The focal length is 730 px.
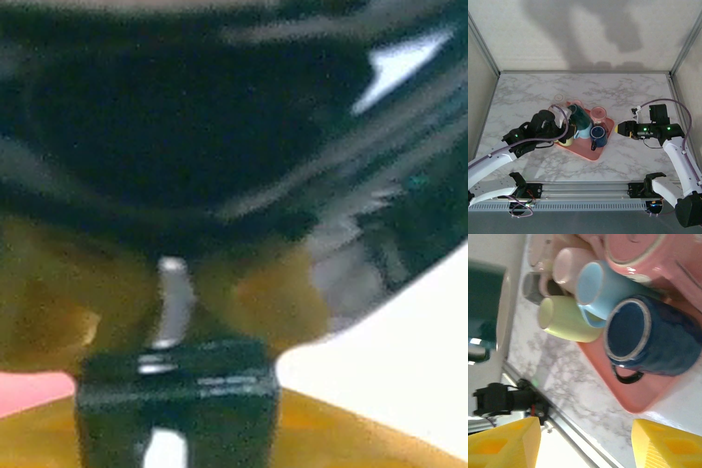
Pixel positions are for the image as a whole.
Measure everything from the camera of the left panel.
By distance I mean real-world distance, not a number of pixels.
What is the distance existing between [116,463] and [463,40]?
0.043 m

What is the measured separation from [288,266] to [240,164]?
12mm

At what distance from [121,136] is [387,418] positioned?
1.165ft

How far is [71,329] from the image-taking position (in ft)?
0.200

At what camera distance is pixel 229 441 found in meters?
0.063

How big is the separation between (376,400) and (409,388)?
22 millimetres

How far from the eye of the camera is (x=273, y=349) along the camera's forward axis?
0.067 m

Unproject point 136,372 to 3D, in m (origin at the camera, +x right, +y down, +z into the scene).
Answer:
(-0.008, 0.012, 0.062)

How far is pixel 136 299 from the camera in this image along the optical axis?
0.056 meters

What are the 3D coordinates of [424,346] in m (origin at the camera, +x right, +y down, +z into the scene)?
(0.101, 0.060, 0.402)

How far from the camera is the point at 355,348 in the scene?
0.383m

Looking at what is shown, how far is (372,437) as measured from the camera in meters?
0.079

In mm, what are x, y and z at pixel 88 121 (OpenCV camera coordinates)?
(-9, -7, 46)

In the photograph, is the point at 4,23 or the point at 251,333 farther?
the point at 251,333

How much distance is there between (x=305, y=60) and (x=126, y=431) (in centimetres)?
3.4

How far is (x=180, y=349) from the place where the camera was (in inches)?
2.44

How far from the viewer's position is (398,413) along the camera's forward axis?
15.01 inches

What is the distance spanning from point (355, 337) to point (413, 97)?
0.345m

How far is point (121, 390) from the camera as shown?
6.1 centimetres
